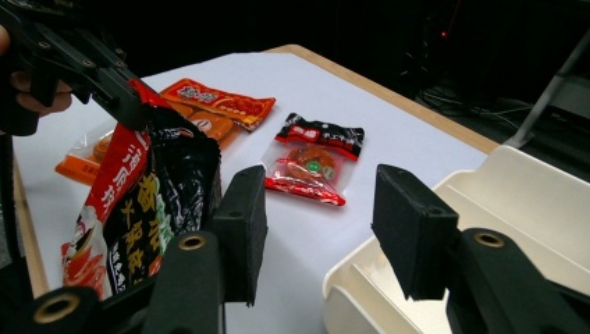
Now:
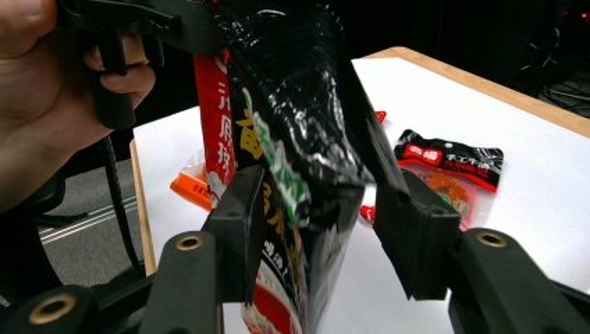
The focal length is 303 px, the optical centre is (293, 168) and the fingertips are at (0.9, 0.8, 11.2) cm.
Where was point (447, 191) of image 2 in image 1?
[318, 160]
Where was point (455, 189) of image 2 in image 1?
[325, 159]
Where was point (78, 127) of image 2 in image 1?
out of view
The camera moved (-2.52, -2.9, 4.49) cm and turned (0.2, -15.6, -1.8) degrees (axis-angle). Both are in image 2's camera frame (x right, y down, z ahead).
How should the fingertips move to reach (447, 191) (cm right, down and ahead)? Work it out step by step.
Match in image 1: (318, 160)
Lens distortion: small
Without the rotation = (318, 160) rotated by (-0.2, 15.6, 1.8) degrees = (405, 163)
Disparity in x = 405 − 447 = -42 px
Pixels from centre = 405 − 293 = 112 px
Depth = (focal length × move right − pixels from centre × move ahead) ÷ disparity = (303 × (-2.52) − 112 × 4.49) ÷ (-42) = (-763.56 − 502.88) ÷ (-42) = -1266.44 ÷ (-42) = 30.2 cm
Right of the camera = (x − centre x) × depth ÷ focal length = (447 − 293) × 30.2 ÷ 303 = 15.3 cm
Down from the camera = (y − centre y) × depth ÷ focal length = (191 − 168) × 30.2 ÷ 303 = 2.3 cm
From the fingertips = (right, down, depth) − fingertips = (15.3, 2.3, 30.2) − (0.9, 0.8, 11.2) = (14.4, 1.5, 19.0) cm
Between the fingers? no
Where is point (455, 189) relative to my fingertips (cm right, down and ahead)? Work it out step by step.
Match in image 1: (325, 159)
Lens distortion: small
Without the rotation = (325, 159) rotated by (-0.2, 15.6, 1.8) degrees = (413, 162)
Disparity in x = 413 − 455 = -42 px
Pixels from centre = 413 − 293 = 120 px
Depth = (focal length × move right − pixels from centre × move ahead) ÷ disparity = (303 × (-2.52) − 120 × 4.49) ÷ (-42) = (-763.56 − 538.8) ÷ (-42) = -1302.36 ÷ (-42) = 31.0 cm
Right of the camera ≈ 16.7 cm
Down from the camera ≈ 2.3 cm
From the fingertips = (right, down, depth) − fingertips = (16.7, 2.3, 31.0) − (0.9, 0.8, 11.2) = (15.8, 1.5, 19.8) cm
Between the fingers? no
